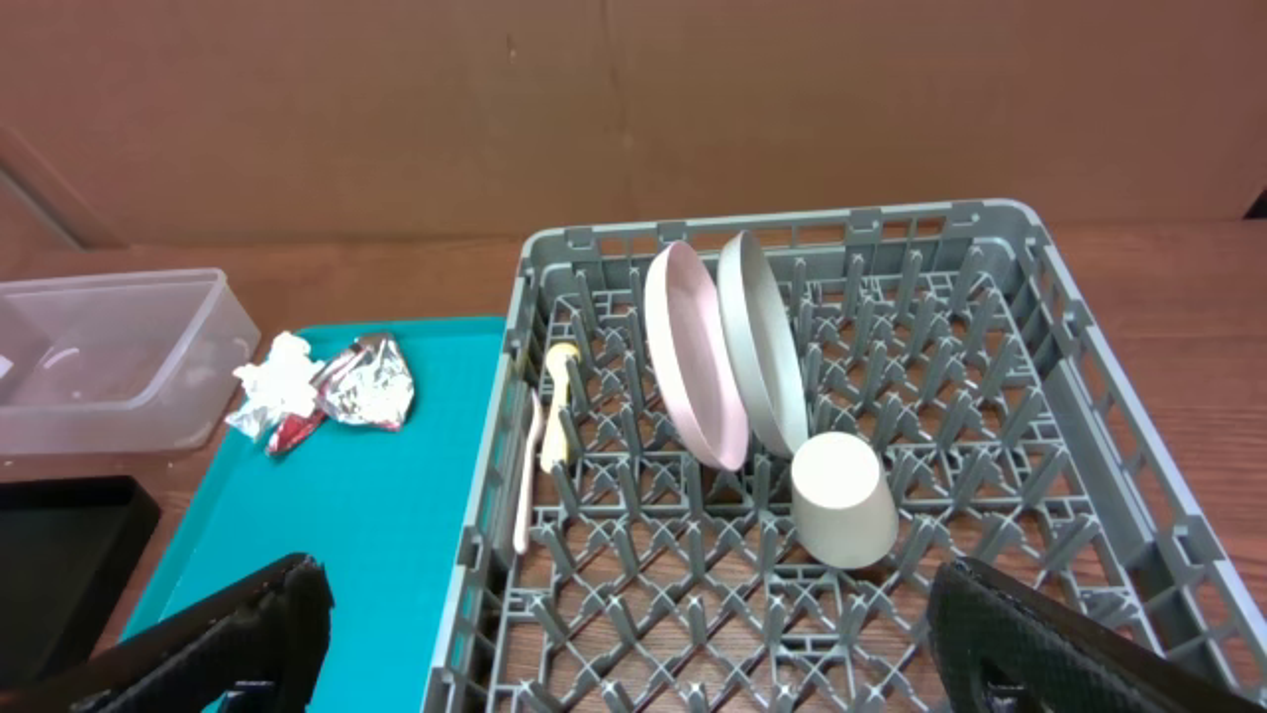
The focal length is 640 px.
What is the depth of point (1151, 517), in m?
0.441
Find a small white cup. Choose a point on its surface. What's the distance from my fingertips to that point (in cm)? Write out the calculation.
Where the fingertips would meet: pixel (626, 589), depth: about 9.5 cm
Small white cup: pixel (842, 498), depth: about 41.5 cm
Ahead = object depth - fingertip depth = 41.5 - 9.5 = 32.0 cm
Right of the fingertips: about 13.9 cm
Down from the fingertips: about 5.9 cm
Distance = sqrt(ahead^2 + right^2 + down^2) = sqrt(32.0^2 + 13.9^2 + 5.9^2) = 35.4 cm
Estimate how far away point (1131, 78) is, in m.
0.592
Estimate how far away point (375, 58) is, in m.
0.663
